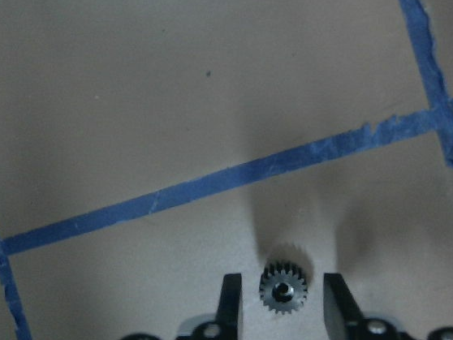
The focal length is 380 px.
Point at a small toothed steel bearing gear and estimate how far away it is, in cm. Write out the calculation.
Position in the image: (283, 290)
Edge pixels: (283, 262), (283, 313)
Size in pixels = 313 − 262 = 51 px
True size ≈ 2.3 cm
Distance from the camera = focal length × true size / size in pixels = 380 × 2.3 / 51 = 17.1 cm
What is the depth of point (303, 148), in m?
0.173
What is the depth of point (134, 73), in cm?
18.9
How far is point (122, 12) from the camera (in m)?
0.188
